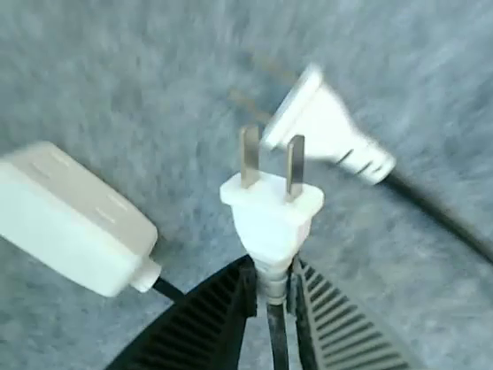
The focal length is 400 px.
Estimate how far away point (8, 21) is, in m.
0.120
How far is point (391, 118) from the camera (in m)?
0.129
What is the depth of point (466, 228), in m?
0.146
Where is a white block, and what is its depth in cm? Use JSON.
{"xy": [71, 221], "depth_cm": 12.3}
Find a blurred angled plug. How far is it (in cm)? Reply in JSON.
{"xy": [322, 128], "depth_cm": 12.5}
